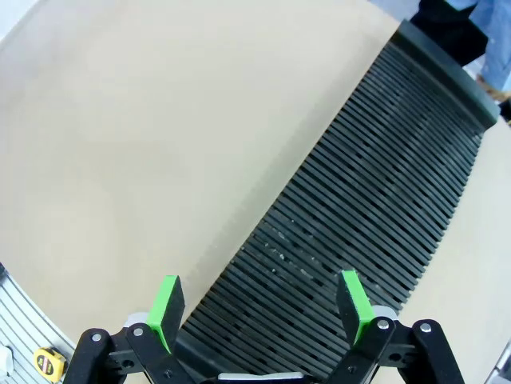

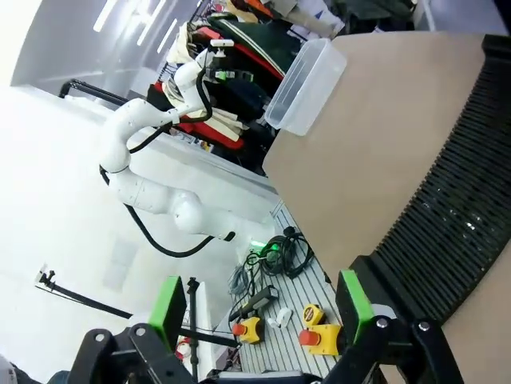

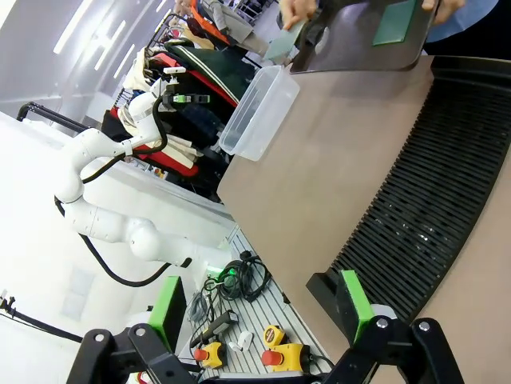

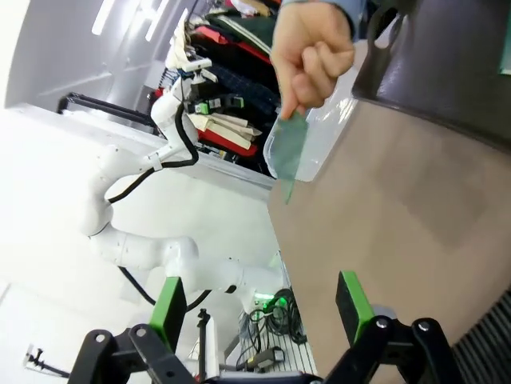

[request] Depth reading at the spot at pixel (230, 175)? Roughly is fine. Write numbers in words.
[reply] two thousand one hundred fifty-two millimetres
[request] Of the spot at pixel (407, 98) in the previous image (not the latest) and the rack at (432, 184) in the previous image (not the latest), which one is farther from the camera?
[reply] the spot at pixel (407, 98) in the previous image (not the latest)
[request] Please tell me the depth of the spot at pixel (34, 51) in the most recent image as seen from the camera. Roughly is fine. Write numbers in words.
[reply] one thousand five hundred thirty-three millimetres
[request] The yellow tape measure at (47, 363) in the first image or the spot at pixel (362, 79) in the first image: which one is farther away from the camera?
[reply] the yellow tape measure at (47, 363) in the first image
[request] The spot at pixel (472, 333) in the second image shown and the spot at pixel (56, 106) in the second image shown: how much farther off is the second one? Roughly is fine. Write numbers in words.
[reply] one thousand four hundred four millimetres
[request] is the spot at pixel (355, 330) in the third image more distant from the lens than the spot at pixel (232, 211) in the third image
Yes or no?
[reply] no
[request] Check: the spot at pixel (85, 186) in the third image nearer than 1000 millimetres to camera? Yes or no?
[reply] no
